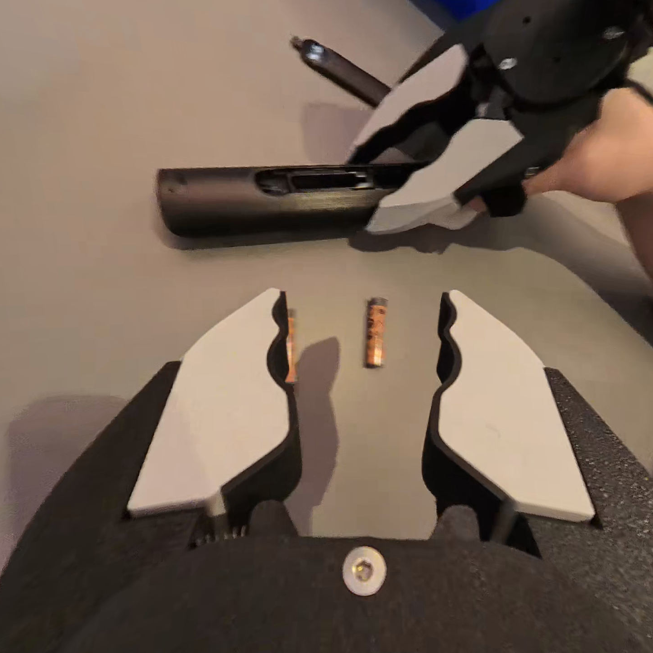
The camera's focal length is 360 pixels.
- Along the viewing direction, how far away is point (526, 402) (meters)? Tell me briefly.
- The camera's distance to point (526, 402) comes out to 0.077 m.
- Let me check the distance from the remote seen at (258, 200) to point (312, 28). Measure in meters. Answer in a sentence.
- The vector from the remote seen at (258, 200) to point (312, 28) has a length of 0.158 m.
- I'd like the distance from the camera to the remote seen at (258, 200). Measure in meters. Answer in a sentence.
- Measured from the camera, the remote seen at (258, 200) is 0.193 m away.
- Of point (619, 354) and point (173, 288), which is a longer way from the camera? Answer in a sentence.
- Of point (619, 354) and point (173, 288), the one farther from the camera is point (619, 354).
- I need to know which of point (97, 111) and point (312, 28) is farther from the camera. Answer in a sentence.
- Out of point (97, 111) and point (312, 28), the one further from the camera is point (312, 28).
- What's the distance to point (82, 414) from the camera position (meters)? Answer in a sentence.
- From where the picture was taken, point (82, 414) is about 0.191 m away.
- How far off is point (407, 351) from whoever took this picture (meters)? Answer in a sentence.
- In this image, the depth of point (407, 351) is roughly 0.235 m.
